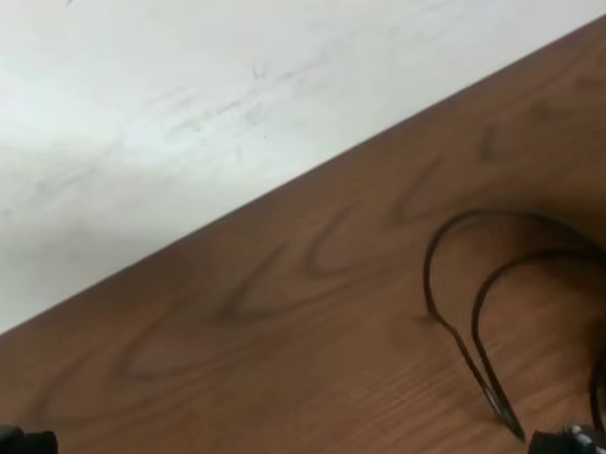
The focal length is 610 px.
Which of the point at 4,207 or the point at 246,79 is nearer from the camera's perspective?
the point at 4,207

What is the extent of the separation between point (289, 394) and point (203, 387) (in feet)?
0.260

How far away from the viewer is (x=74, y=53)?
1.413 feet

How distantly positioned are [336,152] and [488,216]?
0.180 m

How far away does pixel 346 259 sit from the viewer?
61.6 centimetres

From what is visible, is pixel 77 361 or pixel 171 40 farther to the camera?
pixel 77 361

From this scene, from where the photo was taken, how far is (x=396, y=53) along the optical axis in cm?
62.9

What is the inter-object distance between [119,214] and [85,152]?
8.7 cm

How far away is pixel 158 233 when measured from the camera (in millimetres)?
619

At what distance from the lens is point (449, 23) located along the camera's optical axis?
64.3 centimetres

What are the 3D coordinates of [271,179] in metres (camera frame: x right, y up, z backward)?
(-0.035, 0.051, -0.658)

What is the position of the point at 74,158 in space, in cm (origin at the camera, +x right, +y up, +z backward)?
(-18.7, 5.6, -49.5)

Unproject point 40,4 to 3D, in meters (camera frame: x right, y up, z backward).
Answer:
(-0.171, 0.144, -0.395)

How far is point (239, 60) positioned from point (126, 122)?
10.8 centimetres

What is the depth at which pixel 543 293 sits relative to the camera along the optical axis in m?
0.582

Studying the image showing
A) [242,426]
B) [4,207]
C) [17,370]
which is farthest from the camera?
[17,370]

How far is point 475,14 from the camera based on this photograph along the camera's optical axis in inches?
25.77

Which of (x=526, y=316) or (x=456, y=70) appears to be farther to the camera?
(x=456, y=70)

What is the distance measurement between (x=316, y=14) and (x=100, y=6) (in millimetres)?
190

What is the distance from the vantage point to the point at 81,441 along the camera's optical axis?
1.727 feet

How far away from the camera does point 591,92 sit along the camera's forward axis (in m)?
0.727

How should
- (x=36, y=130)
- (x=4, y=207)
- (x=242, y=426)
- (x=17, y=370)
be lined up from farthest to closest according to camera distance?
(x=17, y=370)
(x=242, y=426)
(x=4, y=207)
(x=36, y=130)

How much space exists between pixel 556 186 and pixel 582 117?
11.1cm
